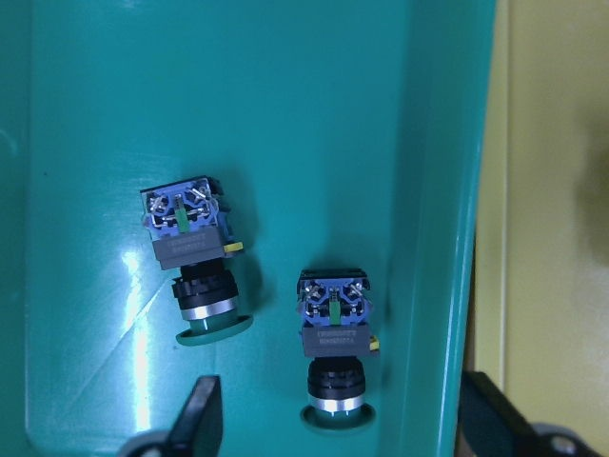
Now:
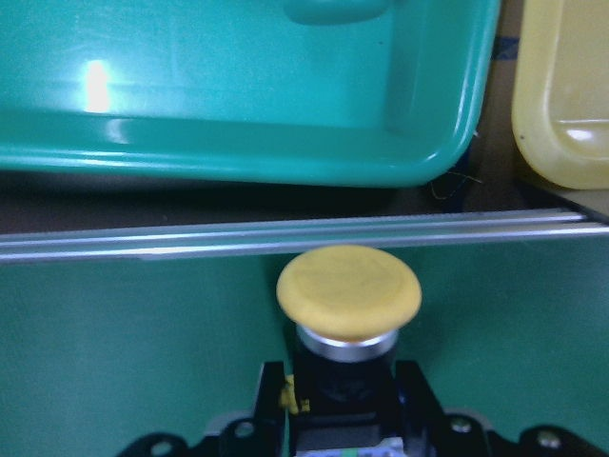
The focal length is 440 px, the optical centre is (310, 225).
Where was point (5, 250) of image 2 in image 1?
out of view
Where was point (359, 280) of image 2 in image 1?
out of view
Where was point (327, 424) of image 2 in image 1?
out of view
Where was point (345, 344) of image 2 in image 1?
out of view
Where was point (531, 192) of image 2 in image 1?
out of view
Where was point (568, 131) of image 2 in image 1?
out of view
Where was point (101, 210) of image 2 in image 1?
out of view
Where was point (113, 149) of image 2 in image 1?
out of view
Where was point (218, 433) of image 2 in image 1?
on the gripper
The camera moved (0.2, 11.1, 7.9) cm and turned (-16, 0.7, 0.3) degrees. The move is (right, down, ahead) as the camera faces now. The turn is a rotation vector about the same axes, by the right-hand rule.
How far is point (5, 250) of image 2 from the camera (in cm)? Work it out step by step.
Same point in image 1: out of view, so can't triangulate
Depth by eye ≈ 15.2 cm
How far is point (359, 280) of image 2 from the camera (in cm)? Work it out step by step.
Same point in image 1: out of view, so can't triangulate
Depth by eye ≈ 13.2 cm
